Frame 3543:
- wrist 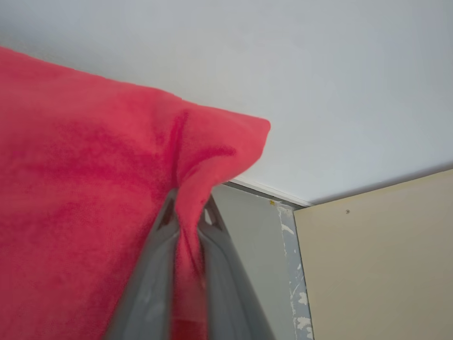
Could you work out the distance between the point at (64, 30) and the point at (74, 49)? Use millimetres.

30 millimetres

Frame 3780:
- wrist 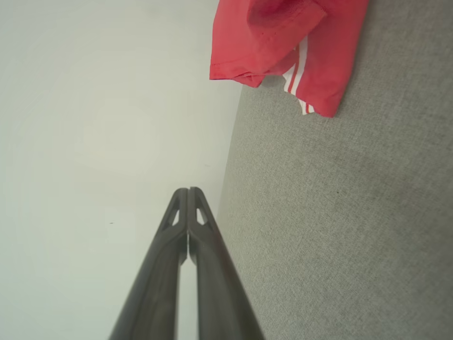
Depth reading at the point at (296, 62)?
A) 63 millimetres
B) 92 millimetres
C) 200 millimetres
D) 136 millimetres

C) 200 millimetres

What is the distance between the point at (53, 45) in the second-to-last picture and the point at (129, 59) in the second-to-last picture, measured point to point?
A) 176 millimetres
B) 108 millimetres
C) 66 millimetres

B) 108 millimetres

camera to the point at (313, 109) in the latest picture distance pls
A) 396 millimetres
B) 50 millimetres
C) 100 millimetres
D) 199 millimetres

D) 199 millimetres

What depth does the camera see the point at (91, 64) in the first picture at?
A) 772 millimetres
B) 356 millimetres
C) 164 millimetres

B) 356 millimetres

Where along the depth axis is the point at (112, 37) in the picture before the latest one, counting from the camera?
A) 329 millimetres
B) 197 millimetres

A) 329 millimetres

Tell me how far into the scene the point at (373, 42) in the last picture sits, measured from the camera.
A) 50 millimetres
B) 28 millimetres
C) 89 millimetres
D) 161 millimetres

D) 161 millimetres

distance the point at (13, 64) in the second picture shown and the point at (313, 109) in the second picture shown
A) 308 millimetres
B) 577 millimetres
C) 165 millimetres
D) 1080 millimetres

B) 577 millimetres

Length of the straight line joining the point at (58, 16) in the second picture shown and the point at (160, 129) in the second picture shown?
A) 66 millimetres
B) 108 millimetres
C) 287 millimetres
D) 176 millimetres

C) 287 millimetres

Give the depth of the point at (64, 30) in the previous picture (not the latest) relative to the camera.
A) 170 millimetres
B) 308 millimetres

B) 308 millimetres

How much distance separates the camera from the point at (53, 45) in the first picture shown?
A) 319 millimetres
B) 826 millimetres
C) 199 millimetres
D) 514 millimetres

A) 319 millimetres

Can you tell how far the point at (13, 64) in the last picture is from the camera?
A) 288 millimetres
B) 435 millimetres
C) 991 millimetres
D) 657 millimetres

B) 435 millimetres

